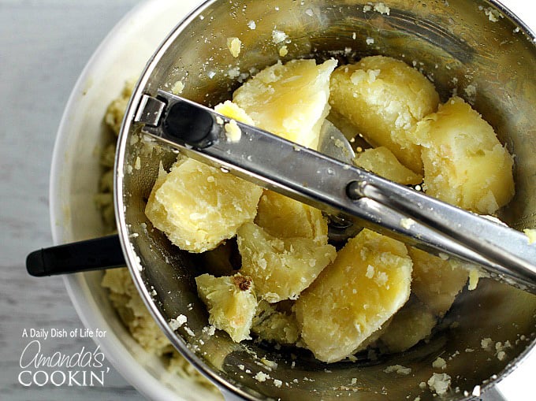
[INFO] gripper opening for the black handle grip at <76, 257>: 0.014 meters
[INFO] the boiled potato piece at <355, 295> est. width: 0.039 meters
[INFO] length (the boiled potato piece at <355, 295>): 0.067 meters
